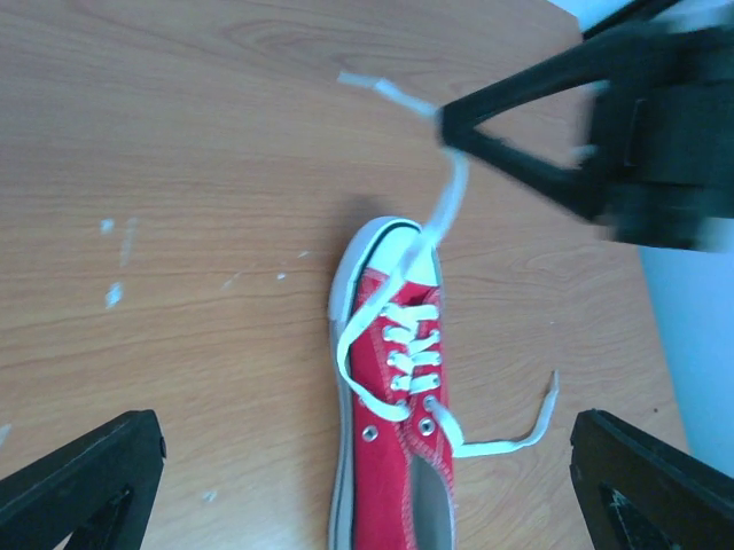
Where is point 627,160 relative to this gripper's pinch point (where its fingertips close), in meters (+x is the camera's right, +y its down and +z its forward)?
(0.079, -0.070, 0.039)

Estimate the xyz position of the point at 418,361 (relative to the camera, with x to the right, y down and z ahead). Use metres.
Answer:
(0.036, 0.055, 0.295)

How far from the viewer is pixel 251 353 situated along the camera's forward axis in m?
0.279

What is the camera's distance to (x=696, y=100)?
12.0 centimetres

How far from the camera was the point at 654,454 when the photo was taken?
0.070 metres

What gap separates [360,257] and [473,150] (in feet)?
0.463

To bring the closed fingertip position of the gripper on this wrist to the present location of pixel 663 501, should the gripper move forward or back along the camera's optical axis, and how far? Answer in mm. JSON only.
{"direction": "back", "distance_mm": 29}

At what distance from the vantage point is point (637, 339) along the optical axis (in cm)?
59.6

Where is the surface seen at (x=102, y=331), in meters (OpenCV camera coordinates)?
(-0.136, 0.028, 0.234)

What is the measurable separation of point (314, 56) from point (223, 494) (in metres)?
0.323

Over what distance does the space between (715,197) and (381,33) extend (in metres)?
0.367

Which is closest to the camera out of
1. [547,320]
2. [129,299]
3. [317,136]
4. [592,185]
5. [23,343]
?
[592,185]

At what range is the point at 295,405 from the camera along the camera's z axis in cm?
28.9

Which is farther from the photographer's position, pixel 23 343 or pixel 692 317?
pixel 692 317

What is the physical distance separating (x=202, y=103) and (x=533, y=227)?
0.367 meters

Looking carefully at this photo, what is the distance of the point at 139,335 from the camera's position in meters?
0.244

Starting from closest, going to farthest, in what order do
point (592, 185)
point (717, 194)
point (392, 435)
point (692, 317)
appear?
point (717, 194) → point (592, 185) → point (392, 435) → point (692, 317)

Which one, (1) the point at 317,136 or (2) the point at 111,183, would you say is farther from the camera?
(1) the point at 317,136

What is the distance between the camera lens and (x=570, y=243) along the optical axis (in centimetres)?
54.2

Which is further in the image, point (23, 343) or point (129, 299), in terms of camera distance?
point (129, 299)

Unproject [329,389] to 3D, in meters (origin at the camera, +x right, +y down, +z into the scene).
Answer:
(-0.022, 0.076, 0.306)

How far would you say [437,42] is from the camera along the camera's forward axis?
1.525 feet

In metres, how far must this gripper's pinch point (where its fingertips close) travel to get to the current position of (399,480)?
0.188

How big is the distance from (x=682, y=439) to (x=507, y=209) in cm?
43.8

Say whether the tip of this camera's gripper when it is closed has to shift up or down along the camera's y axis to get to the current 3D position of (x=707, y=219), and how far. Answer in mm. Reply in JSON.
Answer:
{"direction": "up", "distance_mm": 50}

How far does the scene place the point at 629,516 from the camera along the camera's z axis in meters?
0.080

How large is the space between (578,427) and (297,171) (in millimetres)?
276
